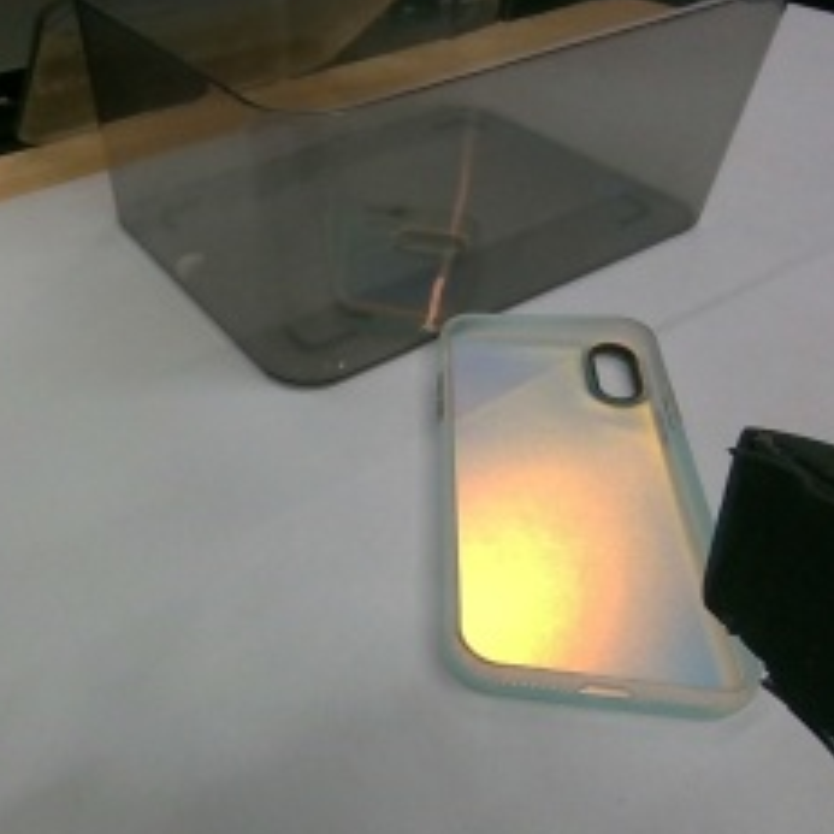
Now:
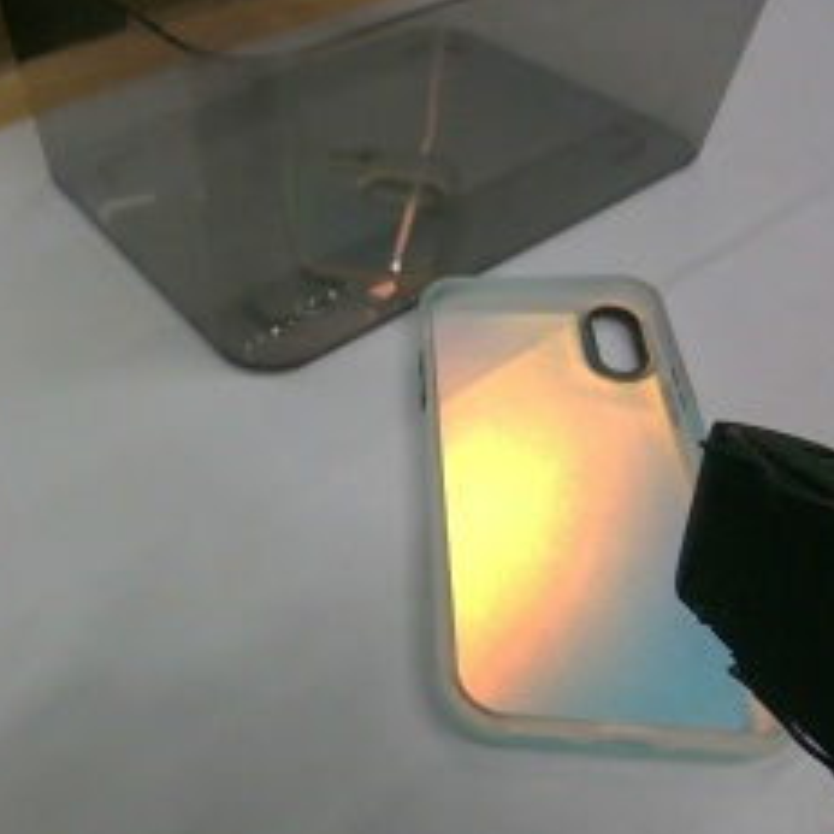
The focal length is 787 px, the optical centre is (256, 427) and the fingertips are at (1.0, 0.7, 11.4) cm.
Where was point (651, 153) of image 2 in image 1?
[654, 218]
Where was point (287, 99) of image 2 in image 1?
[332, 162]
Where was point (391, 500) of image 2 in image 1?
[410, 496]
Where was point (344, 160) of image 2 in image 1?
[379, 215]
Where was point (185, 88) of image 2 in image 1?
[248, 147]
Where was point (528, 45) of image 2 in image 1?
[543, 122]
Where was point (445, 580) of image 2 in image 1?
[454, 561]
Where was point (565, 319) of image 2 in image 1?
[569, 353]
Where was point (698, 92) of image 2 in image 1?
[695, 167]
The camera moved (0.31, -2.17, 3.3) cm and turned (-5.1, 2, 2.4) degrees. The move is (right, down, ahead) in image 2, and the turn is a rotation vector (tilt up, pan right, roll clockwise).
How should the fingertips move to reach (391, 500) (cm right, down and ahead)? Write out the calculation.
Same point in image 1: (410, 496)
Lens distortion: small
Without the rotation = (410, 496) rotated by (5.1, -2, -2.4) degrees = (382, 420)
Disparity in y = 420 − 500 = -80 px
Pixels from centre = 420 − 427 = -7 px
Depth = (focal length × move down − pixels from centre × move ahead) / disparity = (787 × (-2.17) − (-7) × 3.3) / (-80) = (-1707.79 − (-23.1)) / (-80) = -1684.69 / (-80) = 21.1 cm
Right of the camera = (x − centre x) × depth / focal length = (391 − 256) × 21.1 / 787 = 3.6 cm
Down from the camera = (y − centre y) × depth / focal length = (500 − 427) × 21.1 / 787 = 2.0 cm
Offset = (right, down, depth) − fingertips = (3.6, 2.0, 21.1) − (1.0, 0.7, 11.4) = (2.6, 1.3, 9.7) cm
Would closing now pinch that exact spot? no
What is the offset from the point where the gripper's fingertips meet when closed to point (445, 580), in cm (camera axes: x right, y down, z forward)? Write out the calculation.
Same point in image 1: (454, 561)
Lens distortion: small
Without the rotation = (454, 561) rotated by (5.1, -2, -2.4) degrees = (427, 481)
Disparity in y = 481 − 580 = -99 px
Pixels from centre = 481 − 427 = 54 px
Depth = (focal length × move down − pixels from centre × move ahead) / disparity = (787 × (-2.17) − 54 × 3.3) / (-99) = (-1707.79 − 178.2) / (-99) = -1885.99 / (-99) = 19.1 cm
Right of the camera = (x − centre x) × depth / focal length = (445 − 256) × 19.1 / 787 = 4.6 cm
Down from the camera = (y − centre y) × depth / focal length = (580 − 427) × 19.1 / 787 = 3.7 cm
Offset = (right, down, depth) − fingertips = (4.6, 3.7, 19.1) − (1.0, 0.7, 11.4) = (3.6, 3.0, 7.7) cm
Would closing now pinch that exact spot? no
